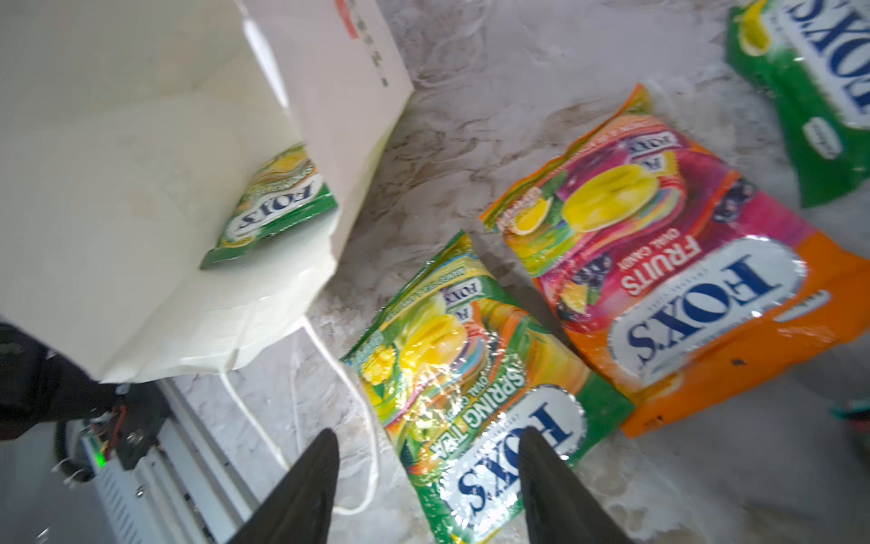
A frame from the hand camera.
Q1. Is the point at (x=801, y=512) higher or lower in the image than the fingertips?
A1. In the image, the point at (x=801, y=512) appears lower than the fingertips.

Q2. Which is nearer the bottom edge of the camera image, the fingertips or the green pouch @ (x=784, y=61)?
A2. The fingertips are nearer the bottom of the camera image than the green pouch @ (x=784, y=61).

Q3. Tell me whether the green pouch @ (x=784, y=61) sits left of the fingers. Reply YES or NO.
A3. NO.

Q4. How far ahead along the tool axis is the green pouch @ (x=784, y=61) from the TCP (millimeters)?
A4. Estimated 144 mm.

